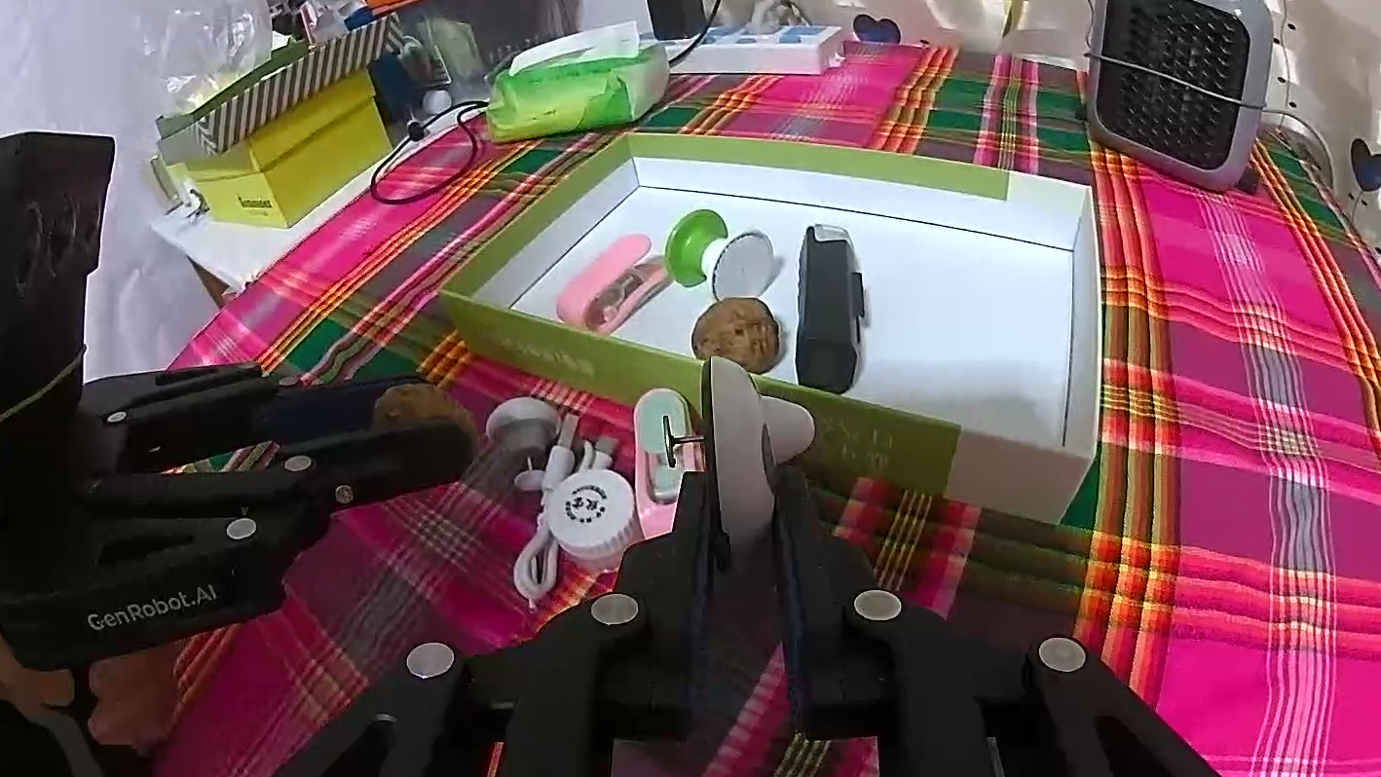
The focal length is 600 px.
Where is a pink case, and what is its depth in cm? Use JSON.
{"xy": [622, 278], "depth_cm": 24.1}
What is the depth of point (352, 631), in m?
0.155
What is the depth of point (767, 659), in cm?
14.4
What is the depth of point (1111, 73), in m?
0.293
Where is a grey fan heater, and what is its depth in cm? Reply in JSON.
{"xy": [1179, 36], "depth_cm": 24.2}
